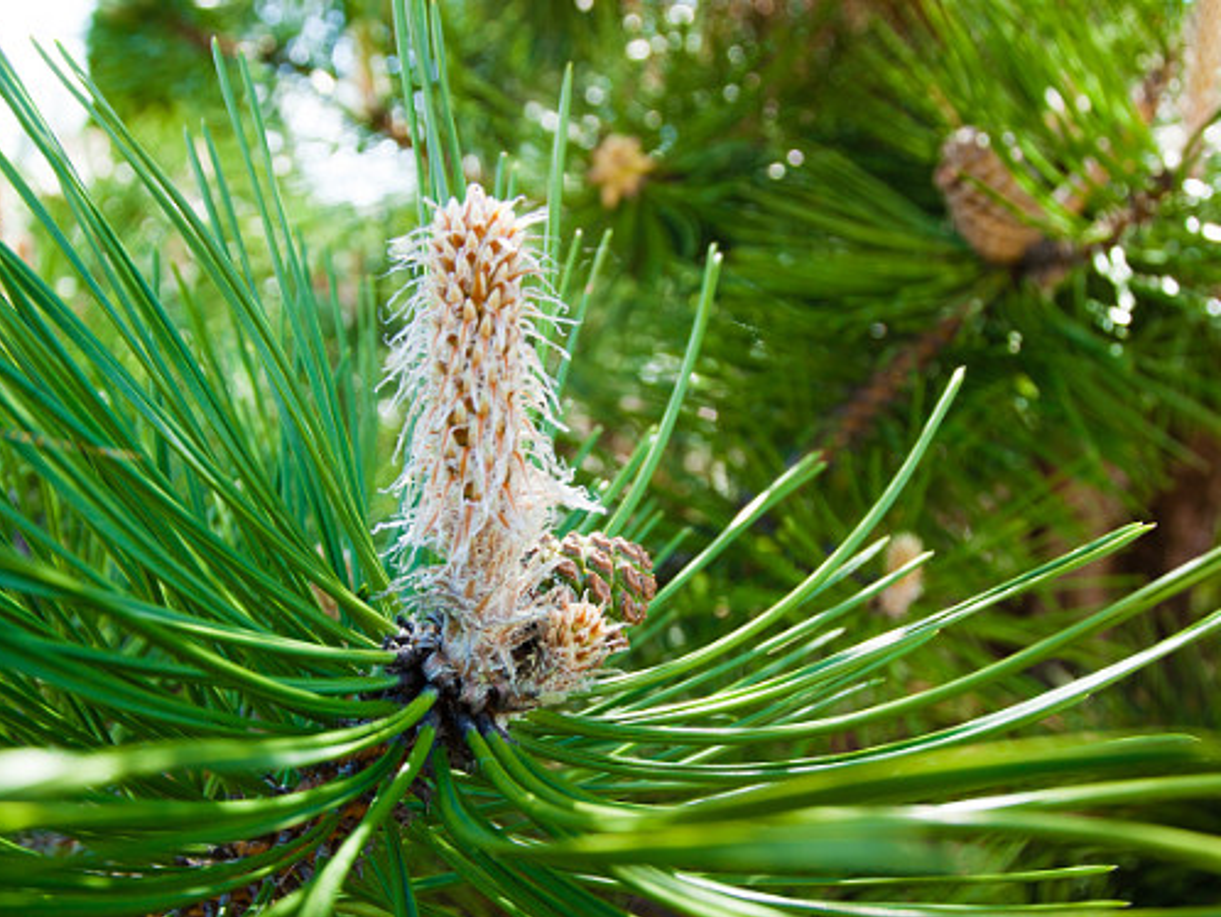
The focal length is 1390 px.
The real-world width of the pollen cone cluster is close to 27 millimetres.
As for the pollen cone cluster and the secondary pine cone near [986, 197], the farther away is the secondary pine cone.
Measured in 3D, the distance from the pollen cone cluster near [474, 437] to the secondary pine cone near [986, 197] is 272 millimetres.
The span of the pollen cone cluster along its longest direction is 93 millimetres.
